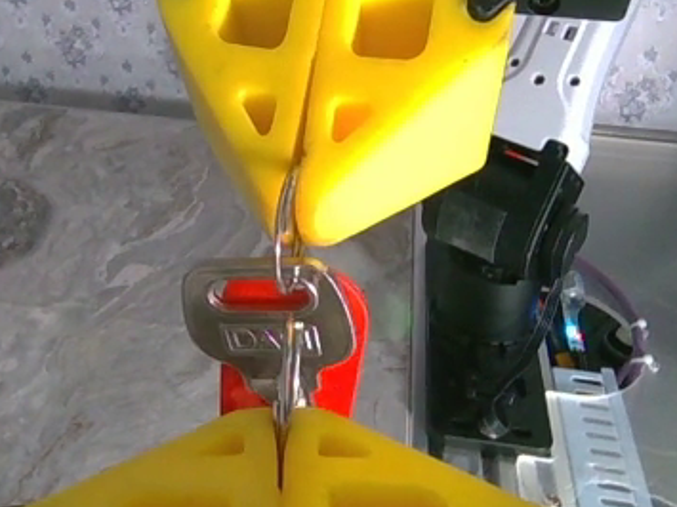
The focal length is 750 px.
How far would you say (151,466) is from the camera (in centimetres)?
7.6

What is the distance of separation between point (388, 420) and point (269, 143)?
0.379 meters

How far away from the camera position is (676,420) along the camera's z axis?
480 millimetres

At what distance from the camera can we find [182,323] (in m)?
0.504

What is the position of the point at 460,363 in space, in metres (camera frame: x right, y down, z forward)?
(0.074, 0.067, 0.483)

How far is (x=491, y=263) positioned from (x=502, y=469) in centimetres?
11.5

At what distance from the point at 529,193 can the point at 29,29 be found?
59.6cm

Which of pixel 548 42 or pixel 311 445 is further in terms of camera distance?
pixel 548 42

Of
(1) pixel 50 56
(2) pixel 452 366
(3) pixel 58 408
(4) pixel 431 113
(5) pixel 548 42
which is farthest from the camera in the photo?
(1) pixel 50 56

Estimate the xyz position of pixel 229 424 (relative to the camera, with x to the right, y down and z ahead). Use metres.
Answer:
(-0.012, 0.019, 0.086)

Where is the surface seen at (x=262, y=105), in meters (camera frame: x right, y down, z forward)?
(-0.010, -0.020, 0.101)

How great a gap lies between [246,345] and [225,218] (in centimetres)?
50.1

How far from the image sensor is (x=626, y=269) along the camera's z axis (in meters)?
0.589

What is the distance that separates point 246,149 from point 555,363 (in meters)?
0.452

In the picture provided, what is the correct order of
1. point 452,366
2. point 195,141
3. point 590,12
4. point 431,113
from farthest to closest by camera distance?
point 195,141 > point 452,366 > point 590,12 > point 431,113

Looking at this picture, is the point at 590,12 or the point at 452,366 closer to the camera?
the point at 590,12

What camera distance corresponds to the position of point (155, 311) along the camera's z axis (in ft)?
1.673

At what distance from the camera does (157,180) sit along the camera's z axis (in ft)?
2.078

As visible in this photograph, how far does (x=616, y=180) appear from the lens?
2.260 ft

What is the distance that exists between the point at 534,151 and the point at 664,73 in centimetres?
39.8

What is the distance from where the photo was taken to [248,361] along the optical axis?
10.8cm

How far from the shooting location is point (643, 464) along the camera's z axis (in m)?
0.453

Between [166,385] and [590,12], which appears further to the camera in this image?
[166,385]
